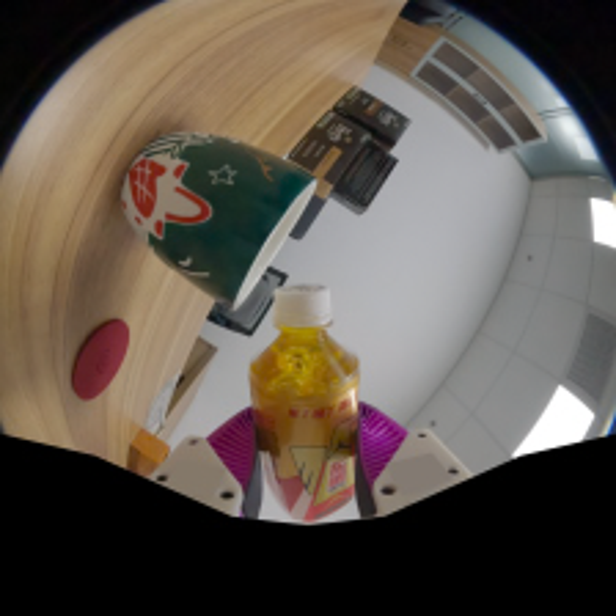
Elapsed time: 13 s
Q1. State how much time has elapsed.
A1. 13 seconds

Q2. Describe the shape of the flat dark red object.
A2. It is a flat, round disc that looks oval from this angle.

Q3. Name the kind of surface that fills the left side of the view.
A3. It is a light brown surface with a visible wood grain.

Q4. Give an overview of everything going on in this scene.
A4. A gripper with purple pads holds a clear bottle of yellow liquid with a white cap. Beyond it, a dark green cup with red and white decoration and a flat red disc sit on a light wood surface. The room behind has a pale wall, some dark boxes, shelving and a ceiling with bright lights.

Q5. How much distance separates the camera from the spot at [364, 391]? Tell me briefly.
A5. Roughly 1.81 m.

